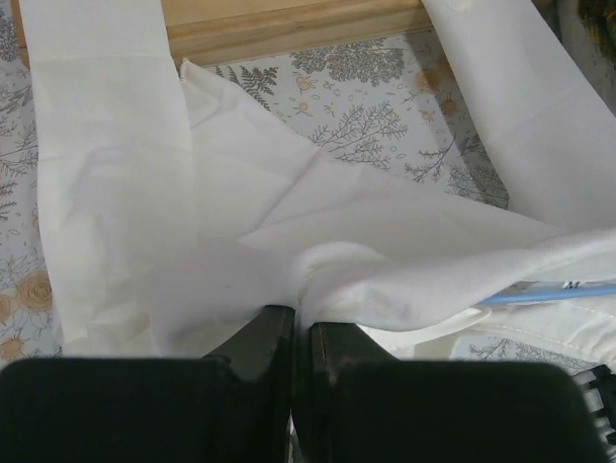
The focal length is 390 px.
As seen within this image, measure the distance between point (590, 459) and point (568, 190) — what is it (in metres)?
0.414

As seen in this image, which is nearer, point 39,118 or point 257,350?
point 257,350

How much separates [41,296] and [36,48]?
8.52 inches

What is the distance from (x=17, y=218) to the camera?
0.373m

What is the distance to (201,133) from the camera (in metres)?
0.384

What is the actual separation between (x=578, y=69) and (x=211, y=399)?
0.488m

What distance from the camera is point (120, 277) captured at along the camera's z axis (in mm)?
321

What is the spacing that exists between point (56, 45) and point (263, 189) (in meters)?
0.212

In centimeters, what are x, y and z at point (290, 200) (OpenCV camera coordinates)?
(-1.7, -3.1, 38.9)

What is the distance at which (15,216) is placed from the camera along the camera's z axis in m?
0.374

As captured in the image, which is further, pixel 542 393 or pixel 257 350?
pixel 257 350

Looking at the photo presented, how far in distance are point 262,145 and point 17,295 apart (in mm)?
270

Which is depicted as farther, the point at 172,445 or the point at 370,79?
the point at 370,79

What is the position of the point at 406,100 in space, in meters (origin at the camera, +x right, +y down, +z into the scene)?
(0.109, -0.145, 0.438)

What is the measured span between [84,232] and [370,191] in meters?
0.267

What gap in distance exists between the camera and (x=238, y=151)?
399 mm

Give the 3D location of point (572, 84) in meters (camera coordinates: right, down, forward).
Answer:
(0.265, -0.147, 0.389)

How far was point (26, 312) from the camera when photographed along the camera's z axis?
0.361 m

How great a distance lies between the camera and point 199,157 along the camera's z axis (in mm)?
386

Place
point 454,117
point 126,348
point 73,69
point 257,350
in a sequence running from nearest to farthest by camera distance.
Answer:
point 257,350, point 126,348, point 73,69, point 454,117

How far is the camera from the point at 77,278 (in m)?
0.326

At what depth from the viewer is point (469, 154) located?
1.434ft

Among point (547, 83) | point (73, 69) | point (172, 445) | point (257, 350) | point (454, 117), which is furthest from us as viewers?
point (454, 117)
